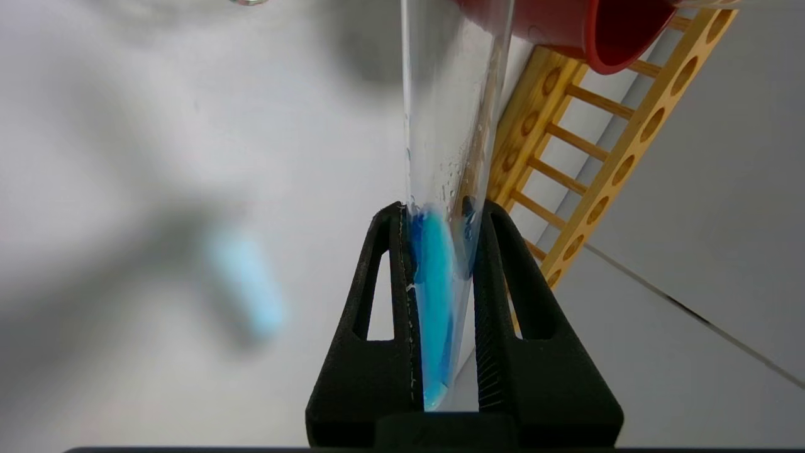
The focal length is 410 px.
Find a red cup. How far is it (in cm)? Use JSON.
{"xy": [582, 30], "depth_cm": 12.6}
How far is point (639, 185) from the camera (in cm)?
43.0
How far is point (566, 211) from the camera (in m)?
0.483
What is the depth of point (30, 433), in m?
0.173
